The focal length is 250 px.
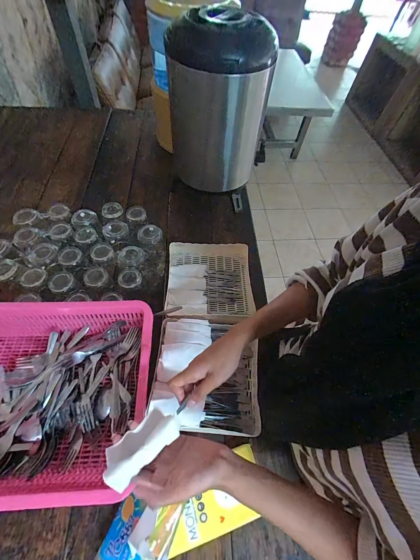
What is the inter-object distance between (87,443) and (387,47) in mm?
3001

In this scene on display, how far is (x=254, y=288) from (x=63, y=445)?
521 millimetres

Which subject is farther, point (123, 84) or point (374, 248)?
point (123, 84)

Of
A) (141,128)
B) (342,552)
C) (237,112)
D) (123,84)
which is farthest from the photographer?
(123,84)

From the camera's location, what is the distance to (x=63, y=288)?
549mm

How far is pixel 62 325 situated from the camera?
53.3cm

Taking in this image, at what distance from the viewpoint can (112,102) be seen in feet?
4.941

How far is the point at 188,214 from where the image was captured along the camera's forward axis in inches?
31.34

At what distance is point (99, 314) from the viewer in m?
0.512

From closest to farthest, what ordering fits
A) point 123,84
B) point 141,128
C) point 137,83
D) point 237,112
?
point 237,112
point 141,128
point 123,84
point 137,83

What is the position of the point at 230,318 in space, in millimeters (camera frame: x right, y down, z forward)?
(47, 89, 574)

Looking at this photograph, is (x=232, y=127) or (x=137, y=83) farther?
(x=137, y=83)

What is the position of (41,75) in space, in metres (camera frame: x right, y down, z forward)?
(-0.948, -1.148, 1.408)

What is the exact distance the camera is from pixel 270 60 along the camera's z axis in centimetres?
54.8

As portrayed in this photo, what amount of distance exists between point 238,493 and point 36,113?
4.753 ft

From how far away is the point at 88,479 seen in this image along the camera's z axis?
15.46 inches

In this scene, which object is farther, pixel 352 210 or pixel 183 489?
pixel 352 210

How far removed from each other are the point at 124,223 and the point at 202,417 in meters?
0.491

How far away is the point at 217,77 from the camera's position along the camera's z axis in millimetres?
498

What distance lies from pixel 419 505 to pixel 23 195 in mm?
1035

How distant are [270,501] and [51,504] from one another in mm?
291

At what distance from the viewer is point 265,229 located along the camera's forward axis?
1712 millimetres

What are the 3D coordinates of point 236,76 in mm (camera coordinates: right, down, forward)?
(53, -401, 494)
